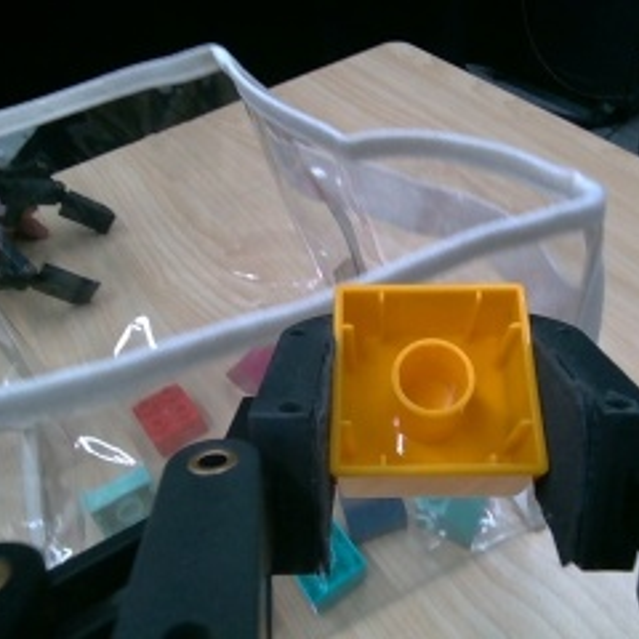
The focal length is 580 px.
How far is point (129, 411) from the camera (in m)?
0.367
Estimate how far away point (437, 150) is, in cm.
19.9
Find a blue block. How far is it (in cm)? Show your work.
Location: (326, 589)
Opposite edges: (304, 595), (353, 546)
Span in pixels = √((353 - 304)² + (595 - 546)²) = 69 px
True span ≈ 3.2 cm
Depth = focal length · true span / span in pixels = 580 · 3.2 / 69 = 26.9 cm
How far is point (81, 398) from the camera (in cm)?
12.8
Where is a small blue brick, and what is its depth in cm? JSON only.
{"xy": [118, 501], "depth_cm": 29.7}
